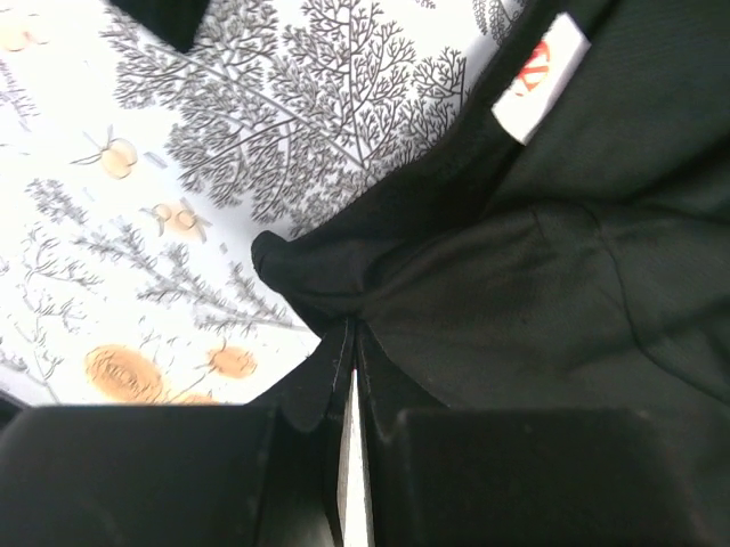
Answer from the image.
depth order pixel (585, 269) vs pixel (706, 478) - farther: pixel (706, 478)
pixel (61, 391) camera range: 217mm
measured depth of pixel (542, 283): 157mm
depth to pixel (408, 194): 149mm
pixel (519, 301) camera distance: 161mm
estimated depth of pixel (446, 389): 185mm
pixel (706, 478) → pixel (61, 391) length: 304mm
Distance (pixel (446, 389), pixel (542, 283)): 59mm
